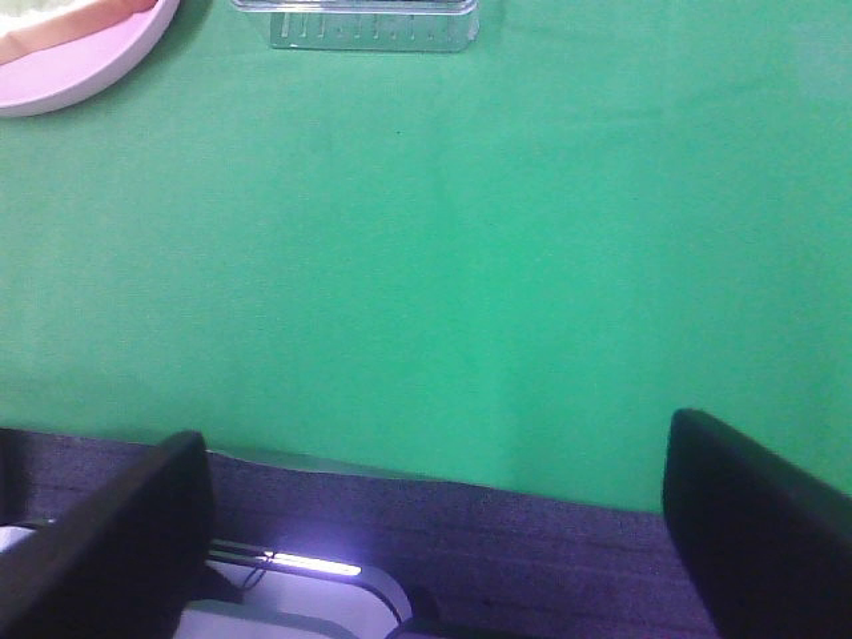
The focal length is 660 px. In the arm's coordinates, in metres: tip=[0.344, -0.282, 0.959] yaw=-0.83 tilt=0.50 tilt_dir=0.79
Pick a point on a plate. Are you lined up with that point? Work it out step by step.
Plate: pixel (45, 80)
Where the gripper would land: (425, 414)
Gap right in the picture ≈ -0.224 m
Gap up in the picture ≈ 0.190 m
Picture right, in the arm's axes = (cos(yaw), sin(yaw)) = (cos(-0.83), sin(-0.83)) = (0.675, -0.738)
Picture up, in the arm's axes = (-sin(yaw), cos(yaw)) = (0.738, 0.675)
Move = gap right · picture right + gap up · picture up = -0.224 · (0.675, -0.738) + 0.190 · (0.738, 0.675) = (-0.011, 0.294) m
Goal = tip + move = (0.344, -0.282) + (-0.011, 0.294) = (0.333, 0.012) m
Distance to move = √((-0.011)² + 0.294²) = 0.294 m
Lined up (within 0.02 m)? 0.294 ≥ 0.02, so no
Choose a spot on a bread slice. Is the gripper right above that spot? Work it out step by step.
Bread slice: pixel (33, 25)
Where the gripper would land: (425, 414)
Gap right in the picture ≈ -0.226 m
Gap up in the picture ≈ 0.218 m
Picture right, in the arm's axes = (cos(yaw), sin(yaw)) = (cos(-0.83), sin(-0.83)) = (0.675, -0.738)
Picture up, in the arm's axes = (-sin(yaw), cos(yaw)) = (0.738, 0.675)
Move = gap right · picture right + gap up · picture up = -0.226 · (0.675, -0.738) + 0.218 · (0.738, 0.675) = (0.008, 0.314) m
Goal = tip + move = (0.344, -0.282) + (0.008, 0.314) = (0.352, 0.032) m
Distance to move = √(0.008² + 0.314²) = 0.314 m
Lined up (within 0.02 m)? 0.314 ≥ 0.02, so no
